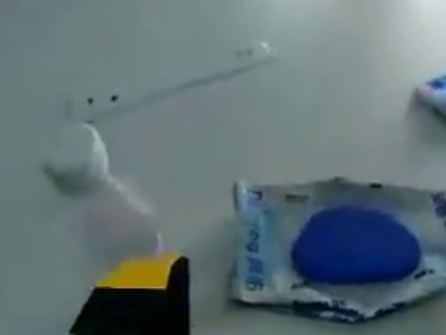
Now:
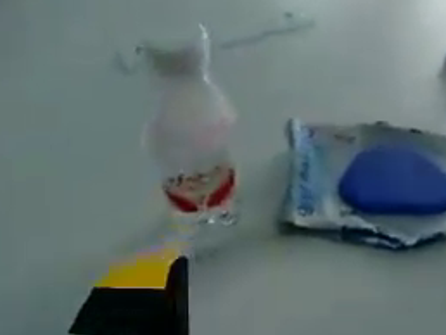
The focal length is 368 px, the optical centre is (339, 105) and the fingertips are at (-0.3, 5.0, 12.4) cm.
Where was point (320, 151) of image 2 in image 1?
[270, 215]
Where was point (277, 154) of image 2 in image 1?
[224, 219]
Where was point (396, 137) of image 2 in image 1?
[355, 193]
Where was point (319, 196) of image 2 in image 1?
[269, 267]
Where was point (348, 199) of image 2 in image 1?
[301, 269]
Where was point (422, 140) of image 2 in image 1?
[384, 195]
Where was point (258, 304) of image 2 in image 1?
out of view
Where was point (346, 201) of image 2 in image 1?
[299, 271]
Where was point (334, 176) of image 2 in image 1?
[286, 244]
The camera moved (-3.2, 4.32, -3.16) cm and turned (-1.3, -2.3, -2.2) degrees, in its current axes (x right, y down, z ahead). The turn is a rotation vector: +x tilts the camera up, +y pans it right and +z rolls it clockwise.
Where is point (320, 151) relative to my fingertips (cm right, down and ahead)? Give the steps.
Match in image 1: (270, 215)
Lens distortion: too large to triangulate
Depth ≈ 33.8 cm
Right of the camera = (x - centre x) × depth / focal length = (320 - 339) × 33.8 / 368 = -1.7 cm
Down from the camera = (y - centre y) × depth / focal length = (151 - 105) × 33.8 / 368 = 4.2 cm
Offset = (right, down, depth) - fingertips = (-1.7, 4.2, 33.8) - (-0.3, 5.0, 12.4) = (-1.4, -0.8, 21.4) cm
Between the fingers? no
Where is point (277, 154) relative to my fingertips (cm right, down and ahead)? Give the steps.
Match in image 1: (224, 219)
Lens distortion: too large to triangulate
Depth ≈ 34.3 cm
Right of the camera = (x - centre x) × depth / focal length = (277 - 339) × 34.3 / 368 = -5.8 cm
Down from the camera = (y - centre y) × depth / focal length = (154 - 105) × 34.3 / 368 = 4.6 cm
Offset = (right, down, depth) - fingertips = (-5.8, 4.6, 34.3) - (-0.3, 5.0, 12.4) = (-5.5, -0.4, 21.9) cm
Between the fingers? no
